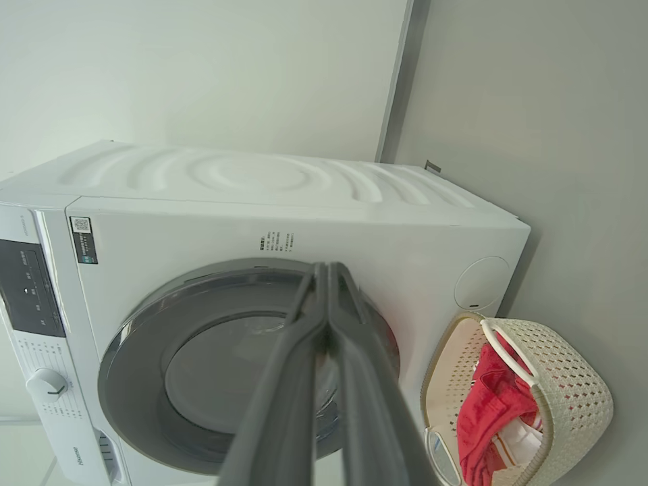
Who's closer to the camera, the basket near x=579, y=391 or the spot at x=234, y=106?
Between the basket near x=579, y=391 and the spot at x=234, y=106, the one that comes first in depth is the basket near x=579, y=391.

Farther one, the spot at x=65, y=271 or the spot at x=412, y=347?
Comparing the spot at x=65, y=271 with the spot at x=412, y=347, the object at greater depth is the spot at x=412, y=347.

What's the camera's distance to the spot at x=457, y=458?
Measured from the camera, the spot at x=457, y=458 is 53.5 cm away.

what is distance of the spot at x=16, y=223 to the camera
The range from the camera to the spot at x=16, y=223 is 33.6 cm.

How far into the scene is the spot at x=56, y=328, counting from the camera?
Judging by eye, the spot at x=56, y=328 is 39.7 cm from the camera.

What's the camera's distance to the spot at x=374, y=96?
Along the camera's viewing axis, the spot at x=374, y=96 is 93.9 cm out.

